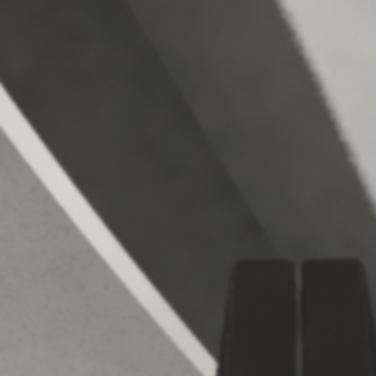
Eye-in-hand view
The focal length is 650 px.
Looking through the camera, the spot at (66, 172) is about 0.14 m away.
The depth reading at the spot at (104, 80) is 0.16 m.
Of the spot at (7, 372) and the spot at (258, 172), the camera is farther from the spot at (7, 372).
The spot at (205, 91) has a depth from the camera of 0.20 m.
